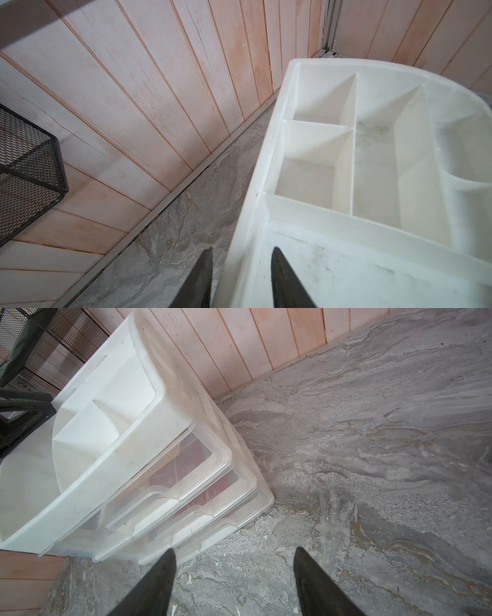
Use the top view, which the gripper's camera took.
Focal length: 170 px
Image-frame vertical shift to point the fingers at the top tray at (373, 159) ... up
sideways alignment to the top tray at (373, 159) (centimeters; use signs: + is right) ... +12
